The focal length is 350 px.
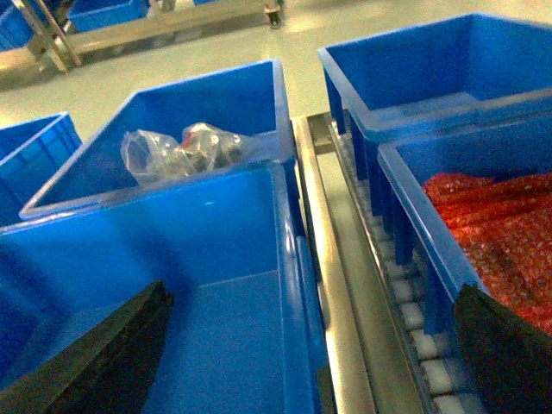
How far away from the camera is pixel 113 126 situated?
67.4cm

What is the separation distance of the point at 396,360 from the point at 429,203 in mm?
208

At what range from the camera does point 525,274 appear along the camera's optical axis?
29.0 centimetres

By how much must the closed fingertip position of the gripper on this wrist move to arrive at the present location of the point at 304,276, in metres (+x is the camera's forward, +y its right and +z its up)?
(0.168, 0.008, -0.026)

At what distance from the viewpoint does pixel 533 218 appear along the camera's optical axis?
1.074 ft

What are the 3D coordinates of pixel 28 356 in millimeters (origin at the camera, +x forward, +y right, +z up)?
(454, -335, -190)

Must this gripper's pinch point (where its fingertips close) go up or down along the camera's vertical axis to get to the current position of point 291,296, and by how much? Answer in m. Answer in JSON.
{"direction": "down", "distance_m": 0.034}

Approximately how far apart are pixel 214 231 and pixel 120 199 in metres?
0.114

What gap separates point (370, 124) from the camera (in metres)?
0.394

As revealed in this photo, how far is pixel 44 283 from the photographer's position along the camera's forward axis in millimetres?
455

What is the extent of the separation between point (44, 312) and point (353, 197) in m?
0.507

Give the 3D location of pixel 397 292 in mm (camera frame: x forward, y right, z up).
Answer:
(424, 141, -98)

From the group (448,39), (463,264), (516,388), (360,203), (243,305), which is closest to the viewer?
(516,388)

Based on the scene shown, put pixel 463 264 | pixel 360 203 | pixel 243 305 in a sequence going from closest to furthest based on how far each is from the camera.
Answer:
pixel 463 264
pixel 243 305
pixel 360 203

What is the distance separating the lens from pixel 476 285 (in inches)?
6.57

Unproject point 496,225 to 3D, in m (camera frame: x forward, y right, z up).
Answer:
(0.334, 0.207, -0.012)

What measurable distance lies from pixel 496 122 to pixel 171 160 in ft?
1.621

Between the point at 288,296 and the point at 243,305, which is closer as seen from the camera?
the point at 288,296

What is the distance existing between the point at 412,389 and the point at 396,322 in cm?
7.7

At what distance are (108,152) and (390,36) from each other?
0.620 meters

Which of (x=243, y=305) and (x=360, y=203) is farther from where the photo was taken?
(x=360, y=203)

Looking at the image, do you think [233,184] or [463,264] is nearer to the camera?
[463,264]

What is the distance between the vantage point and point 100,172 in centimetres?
59.2

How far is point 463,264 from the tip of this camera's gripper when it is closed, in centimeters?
17.4

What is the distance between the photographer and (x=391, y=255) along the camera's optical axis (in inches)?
18.08

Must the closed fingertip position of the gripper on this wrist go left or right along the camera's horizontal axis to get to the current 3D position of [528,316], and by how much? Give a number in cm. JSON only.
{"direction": "right", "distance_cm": 18.2}

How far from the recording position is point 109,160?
0.632 m
